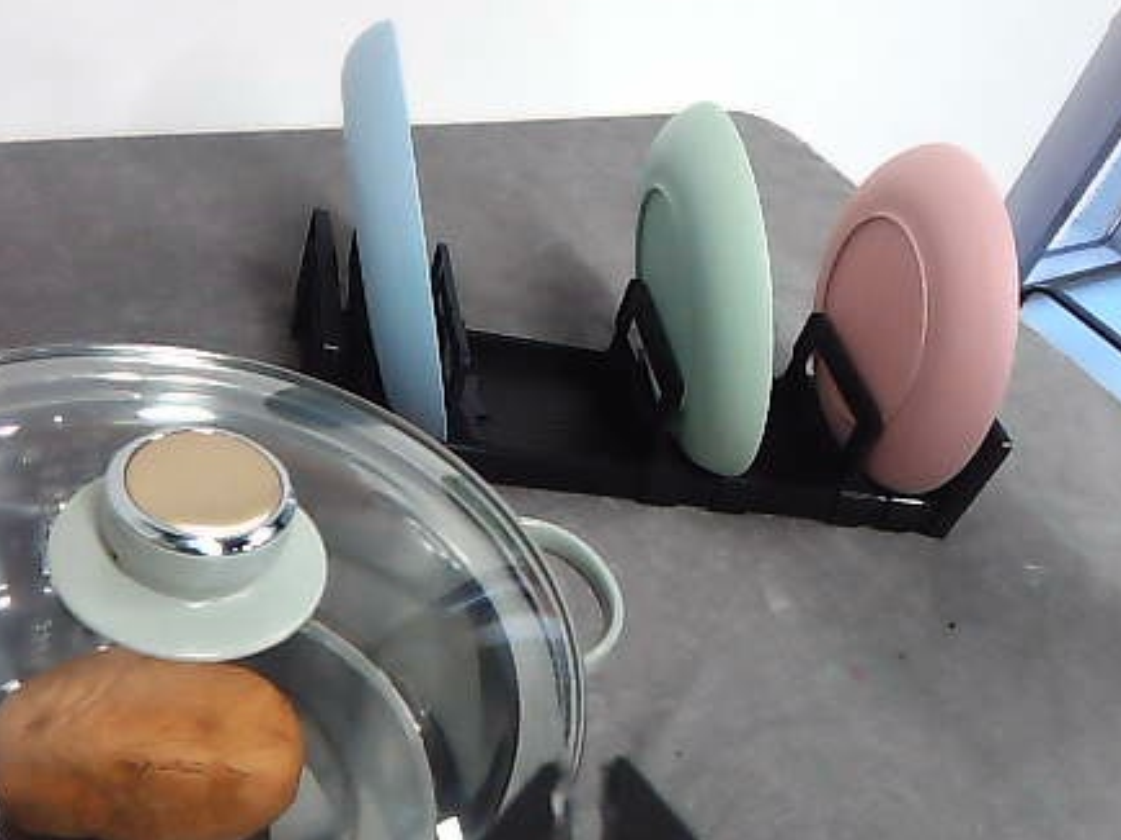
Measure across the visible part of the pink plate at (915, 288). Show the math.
Actual size ≈ 19.4 cm
Edges: (916, 148), (916, 492)
Size in the image = 492 - 148 = 344 px
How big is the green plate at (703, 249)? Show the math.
Actual size ≈ 19.3 cm
Edges: (683, 111), (728, 473)
Size in the image = sqrt((728 - 683)^2 + (473 - 111)^2) = 365 px
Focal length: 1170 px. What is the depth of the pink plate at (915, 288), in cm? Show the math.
Depth = focal length * actual size / size in the image = 1170 * 19.4 / 344 = 66.0 cm
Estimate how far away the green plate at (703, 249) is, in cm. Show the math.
Depth = focal length * actual size / size in the image = 1170 * 19.3 / 365 = 61.9 cm
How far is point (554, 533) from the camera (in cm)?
44.3
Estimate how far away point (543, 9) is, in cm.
91.5
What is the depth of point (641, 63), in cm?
102.9
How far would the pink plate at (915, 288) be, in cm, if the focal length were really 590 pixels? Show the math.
Depth = focal length * actual size / size in the image = 590 * 19.4 / 344 = 33.3 cm
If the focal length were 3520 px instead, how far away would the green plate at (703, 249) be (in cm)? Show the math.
Depth = focal length * actual size / size in the image = 3520 * 19.3 / 365 = 186.1 cm
